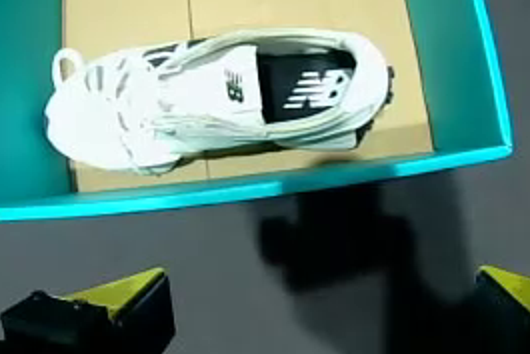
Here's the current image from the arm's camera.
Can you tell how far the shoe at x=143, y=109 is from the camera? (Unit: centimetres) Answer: Around 28.7 cm
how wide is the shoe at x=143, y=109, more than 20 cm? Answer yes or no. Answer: No
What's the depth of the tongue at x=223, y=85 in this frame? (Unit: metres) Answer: Around 0.275 m
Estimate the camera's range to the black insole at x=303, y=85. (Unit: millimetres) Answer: Around 341 mm
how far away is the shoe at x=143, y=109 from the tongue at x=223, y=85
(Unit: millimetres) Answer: Around 66 mm
